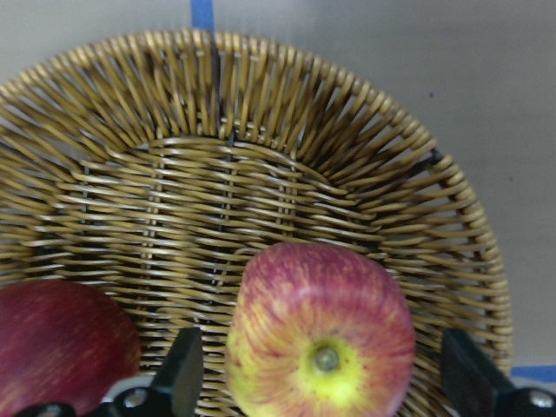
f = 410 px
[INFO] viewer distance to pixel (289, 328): 125 millimeters.
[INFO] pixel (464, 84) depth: 178 millimeters.
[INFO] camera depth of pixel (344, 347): 128 millimeters.
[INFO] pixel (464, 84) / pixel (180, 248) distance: 146 millimeters.
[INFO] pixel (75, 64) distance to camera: 138 millimeters.
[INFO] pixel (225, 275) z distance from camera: 187 millimeters.
